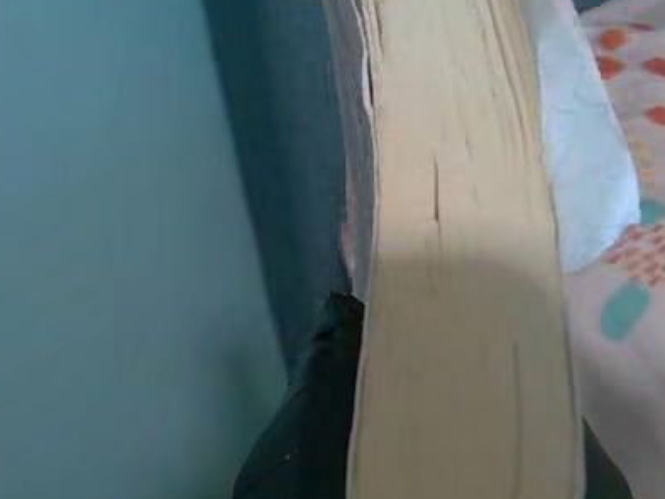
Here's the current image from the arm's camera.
**What's the distance to the cream page block @ <456, 269> from the camera position, in mm? Answer in JSON.**
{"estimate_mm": 72}

**distance the cream page block @ <456, 269> and the surface at <471, 2>
Use mm. Answer in JSON.**
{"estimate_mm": 45}

**I want to know how far the surface at <471, 2> is from the camera. Use mm. Answer in JSON.**
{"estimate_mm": 97}

**What distance separates the surface at <598, 342> from the camera, in mm? Answer in JSON.**
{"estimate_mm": 414}

**Compute the depth of the surface at <626, 339> in camera coordinates. Use mm. Answer in JSON.**
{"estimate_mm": 409}

**Let me know the depth of the surface at <393, 31>. Use mm. Answer in JSON.**
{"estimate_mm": 92}

**Does the surface at <364, 49> appear closer to the camera than the surface at <7, 31> in this picture? Answer in JSON.**
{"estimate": true}

**Give me the depth of the surface at <493, 12>. Use mm. Answer in JSON.**
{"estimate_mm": 96}

